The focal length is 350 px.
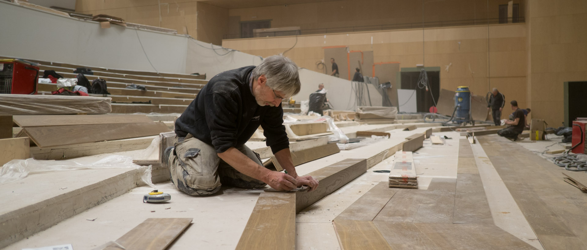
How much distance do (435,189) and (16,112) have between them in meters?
2.84

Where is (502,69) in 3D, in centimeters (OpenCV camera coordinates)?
(711, -188, 1206)

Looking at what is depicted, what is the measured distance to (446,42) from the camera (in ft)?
40.5

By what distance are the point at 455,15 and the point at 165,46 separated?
10.6 metres

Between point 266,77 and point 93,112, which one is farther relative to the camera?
point 93,112

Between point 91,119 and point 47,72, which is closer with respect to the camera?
point 91,119

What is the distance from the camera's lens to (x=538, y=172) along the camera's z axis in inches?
119

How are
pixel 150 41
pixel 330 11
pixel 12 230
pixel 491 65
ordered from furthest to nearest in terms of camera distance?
1. pixel 330 11
2. pixel 491 65
3. pixel 150 41
4. pixel 12 230

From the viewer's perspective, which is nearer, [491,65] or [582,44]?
[582,44]

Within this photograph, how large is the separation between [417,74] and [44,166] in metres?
12.5

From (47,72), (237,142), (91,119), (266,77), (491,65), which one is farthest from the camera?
(491,65)

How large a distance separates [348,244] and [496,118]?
394 inches

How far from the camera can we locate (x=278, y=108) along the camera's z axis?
1.73 metres

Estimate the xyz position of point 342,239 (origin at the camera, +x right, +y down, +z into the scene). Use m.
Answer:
(0.16, 0.37, 1.16)

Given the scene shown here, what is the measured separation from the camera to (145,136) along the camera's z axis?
2.94 meters

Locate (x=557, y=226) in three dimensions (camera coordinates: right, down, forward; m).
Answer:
(1.12, 0.43, 1.50)

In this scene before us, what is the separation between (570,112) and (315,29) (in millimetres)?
9249

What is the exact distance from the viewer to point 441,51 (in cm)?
1241

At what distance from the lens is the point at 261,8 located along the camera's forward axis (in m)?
15.5

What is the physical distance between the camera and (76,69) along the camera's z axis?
23.4 feet

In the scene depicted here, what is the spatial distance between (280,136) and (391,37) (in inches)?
477

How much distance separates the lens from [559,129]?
700 centimetres

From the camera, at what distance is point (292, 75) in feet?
4.77
